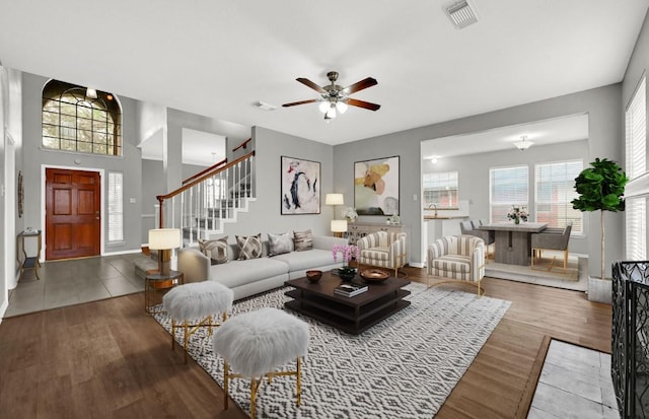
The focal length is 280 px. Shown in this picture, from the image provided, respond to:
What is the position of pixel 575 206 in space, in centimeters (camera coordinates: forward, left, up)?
(376, -332, 4)

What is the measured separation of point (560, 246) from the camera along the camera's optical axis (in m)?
5.23

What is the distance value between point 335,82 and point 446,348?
316 centimetres

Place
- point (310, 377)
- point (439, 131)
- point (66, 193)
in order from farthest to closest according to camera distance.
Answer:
point (66, 193)
point (439, 131)
point (310, 377)

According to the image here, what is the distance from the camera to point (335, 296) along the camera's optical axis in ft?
9.55

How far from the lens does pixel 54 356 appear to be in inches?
94.4

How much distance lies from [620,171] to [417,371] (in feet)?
12.8

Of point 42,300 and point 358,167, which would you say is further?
point 358,167

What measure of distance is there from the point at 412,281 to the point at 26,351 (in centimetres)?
461

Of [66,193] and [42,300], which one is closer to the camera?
[42,300]

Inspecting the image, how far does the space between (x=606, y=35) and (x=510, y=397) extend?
3322 millimetres

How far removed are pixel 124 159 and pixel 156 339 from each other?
6.45 m

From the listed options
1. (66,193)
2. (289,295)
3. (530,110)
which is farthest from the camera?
(66,193)

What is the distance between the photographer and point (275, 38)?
2.69 m

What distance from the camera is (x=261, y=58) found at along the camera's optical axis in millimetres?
3066

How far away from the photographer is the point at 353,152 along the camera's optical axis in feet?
23.0

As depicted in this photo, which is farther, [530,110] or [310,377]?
[530,110]

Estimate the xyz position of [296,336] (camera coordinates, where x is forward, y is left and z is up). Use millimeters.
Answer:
(1811, 178, -809)

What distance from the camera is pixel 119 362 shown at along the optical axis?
7.57ft

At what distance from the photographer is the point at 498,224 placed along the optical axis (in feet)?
20.7

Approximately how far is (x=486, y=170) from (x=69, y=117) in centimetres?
1103

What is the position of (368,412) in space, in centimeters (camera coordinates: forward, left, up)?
(176, -27, -126)

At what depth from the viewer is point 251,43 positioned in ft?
9.13
